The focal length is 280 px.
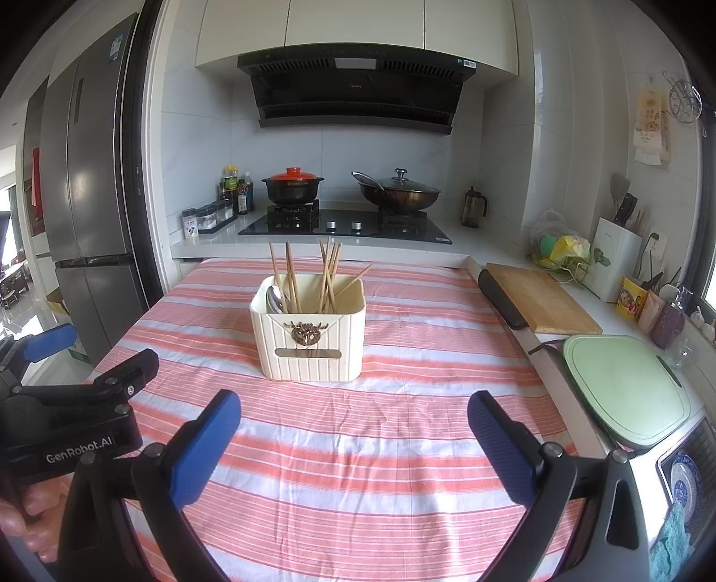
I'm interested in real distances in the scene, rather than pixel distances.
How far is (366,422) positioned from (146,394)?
1.178 feet

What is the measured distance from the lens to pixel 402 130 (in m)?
1.081

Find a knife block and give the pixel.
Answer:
[615,257]

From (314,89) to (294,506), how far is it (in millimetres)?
1291

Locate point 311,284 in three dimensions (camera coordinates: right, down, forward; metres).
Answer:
(-0.071, -0.042, 0.460)

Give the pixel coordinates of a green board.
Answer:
[626,394]

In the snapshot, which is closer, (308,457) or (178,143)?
(308,457)

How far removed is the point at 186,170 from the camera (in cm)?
81.6

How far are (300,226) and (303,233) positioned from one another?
109mm

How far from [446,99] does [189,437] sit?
128.9 cm

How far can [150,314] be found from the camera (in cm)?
53.5

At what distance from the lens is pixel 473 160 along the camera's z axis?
1.117m

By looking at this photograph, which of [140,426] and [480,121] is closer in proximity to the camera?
[140,426]

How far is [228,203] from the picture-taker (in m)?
1.032

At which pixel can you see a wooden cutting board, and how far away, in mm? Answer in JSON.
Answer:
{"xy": [541, 297], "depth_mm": 526}

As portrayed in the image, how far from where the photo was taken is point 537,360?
0.415 metres

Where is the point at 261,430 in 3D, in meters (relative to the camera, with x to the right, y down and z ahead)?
(-0.122, 0.160, 0.328)

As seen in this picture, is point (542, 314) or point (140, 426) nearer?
point (140, 426)

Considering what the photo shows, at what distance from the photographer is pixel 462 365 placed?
0.451 meters

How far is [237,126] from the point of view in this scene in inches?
41.94
